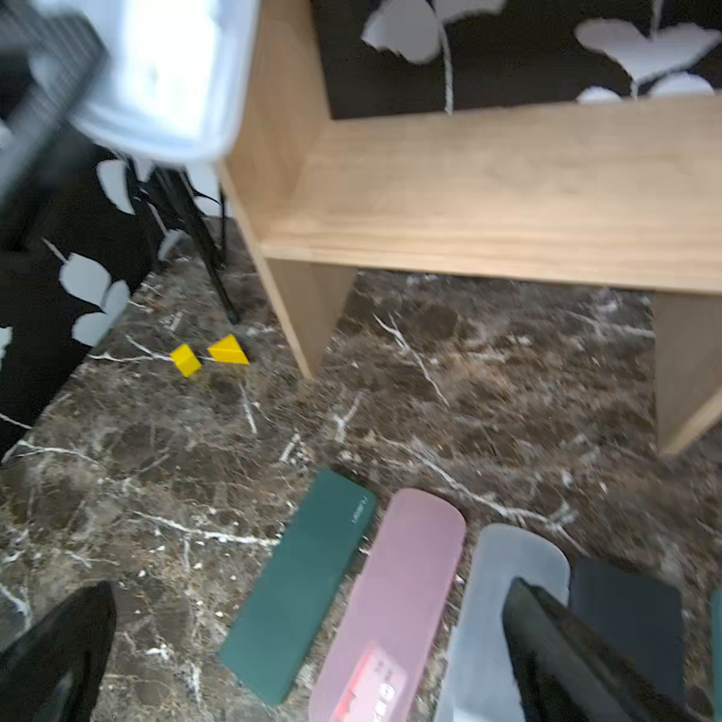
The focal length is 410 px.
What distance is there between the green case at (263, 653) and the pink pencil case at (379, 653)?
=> About 10.4 centimetres.
